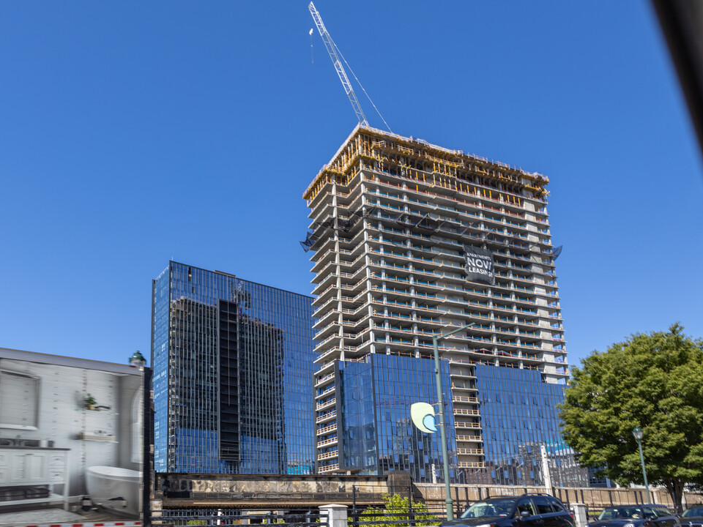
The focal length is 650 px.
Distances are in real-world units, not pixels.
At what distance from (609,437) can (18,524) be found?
3823cm

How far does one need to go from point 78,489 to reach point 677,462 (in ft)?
122

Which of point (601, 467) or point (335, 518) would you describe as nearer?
point (335, 518)

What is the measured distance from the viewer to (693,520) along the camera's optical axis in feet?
77.4

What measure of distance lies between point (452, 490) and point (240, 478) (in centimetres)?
3667

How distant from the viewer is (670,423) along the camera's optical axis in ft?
130

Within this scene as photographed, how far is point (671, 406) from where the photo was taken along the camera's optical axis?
40.0 metres

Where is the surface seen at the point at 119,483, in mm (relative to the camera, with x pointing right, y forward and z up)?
(-4998, 13980, -4743)

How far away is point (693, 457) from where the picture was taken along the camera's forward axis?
38.2m

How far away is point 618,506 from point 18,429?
1874cm

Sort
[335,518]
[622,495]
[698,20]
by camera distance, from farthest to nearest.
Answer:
[622,495] → [335,518] → [698,20]

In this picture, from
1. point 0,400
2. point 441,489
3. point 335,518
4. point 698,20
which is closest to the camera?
point 698,20

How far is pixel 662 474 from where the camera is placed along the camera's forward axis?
3974cm

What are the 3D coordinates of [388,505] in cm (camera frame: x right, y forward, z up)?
(206, 3617, -1346)

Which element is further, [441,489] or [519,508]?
[441,489]

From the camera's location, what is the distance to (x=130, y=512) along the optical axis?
13989 millimetres

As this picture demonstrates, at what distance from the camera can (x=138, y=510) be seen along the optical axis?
554 inches

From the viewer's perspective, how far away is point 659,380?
136 ft

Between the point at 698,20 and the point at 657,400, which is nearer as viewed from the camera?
the point at 698,20

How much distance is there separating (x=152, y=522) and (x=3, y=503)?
144 inches

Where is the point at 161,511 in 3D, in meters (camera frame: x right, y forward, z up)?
(-4.80, 16.40, -6.26)

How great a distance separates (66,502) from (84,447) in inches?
43.2

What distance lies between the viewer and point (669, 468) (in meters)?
39.1
